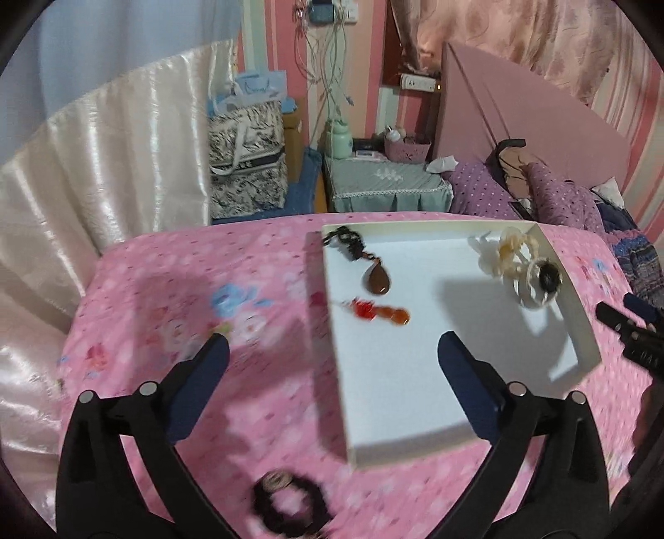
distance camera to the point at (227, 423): 17.6 cm
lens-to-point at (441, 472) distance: 15.4 cm
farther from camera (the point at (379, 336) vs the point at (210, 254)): the point at (210, 254)
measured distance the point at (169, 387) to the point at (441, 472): 22.6 cm
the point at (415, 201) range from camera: 89.6 cm
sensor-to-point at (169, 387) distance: 6.4 cm
